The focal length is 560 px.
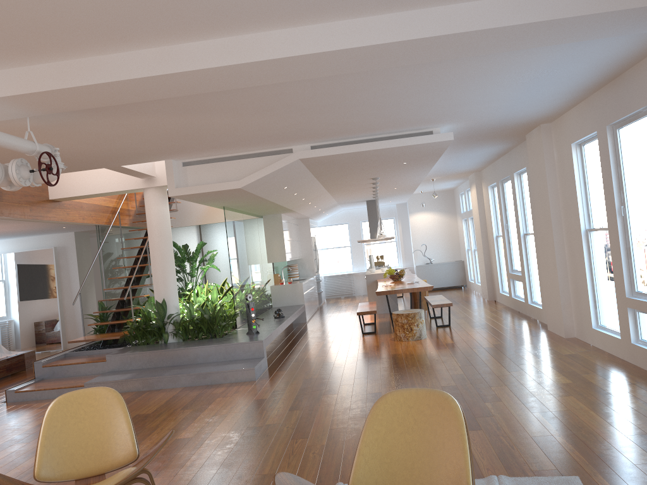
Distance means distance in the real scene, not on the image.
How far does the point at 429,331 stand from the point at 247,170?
391 centimetres

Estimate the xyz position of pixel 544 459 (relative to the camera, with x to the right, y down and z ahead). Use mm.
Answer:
(1362, 1335, 3446)

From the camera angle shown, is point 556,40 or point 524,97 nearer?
point 556,40

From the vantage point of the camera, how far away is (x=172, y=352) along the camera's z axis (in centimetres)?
723

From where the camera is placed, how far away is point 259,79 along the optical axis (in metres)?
3.81

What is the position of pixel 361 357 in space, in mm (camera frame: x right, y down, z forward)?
(483, 1482, 7200)

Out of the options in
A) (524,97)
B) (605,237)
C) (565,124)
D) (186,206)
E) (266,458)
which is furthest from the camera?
(186,206)

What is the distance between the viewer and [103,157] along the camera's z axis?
6180 millimetres

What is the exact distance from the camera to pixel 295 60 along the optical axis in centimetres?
351

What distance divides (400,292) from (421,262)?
288 inches

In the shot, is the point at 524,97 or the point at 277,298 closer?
the point at 524,97

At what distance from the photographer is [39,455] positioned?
3130mm

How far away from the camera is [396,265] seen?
53.9ft

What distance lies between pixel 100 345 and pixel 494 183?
292 inches

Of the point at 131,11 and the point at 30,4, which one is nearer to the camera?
the point at 30,4

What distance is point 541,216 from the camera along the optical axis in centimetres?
743

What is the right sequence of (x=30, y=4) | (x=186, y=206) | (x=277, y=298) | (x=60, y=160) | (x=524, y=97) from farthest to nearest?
1. (x=186, y=206)
2. (x=277, y=298)
3. (x=524, y=97)
4. (x=60, y=160)
5. (x=30, y=4)

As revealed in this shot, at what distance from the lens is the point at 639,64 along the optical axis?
4.69 m

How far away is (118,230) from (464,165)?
6.54 m

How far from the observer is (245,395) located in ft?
19.4

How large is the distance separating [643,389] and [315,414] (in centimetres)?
274

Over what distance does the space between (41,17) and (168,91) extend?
1.01 meters

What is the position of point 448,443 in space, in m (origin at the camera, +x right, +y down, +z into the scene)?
(0.54, 0.86, 2.41)
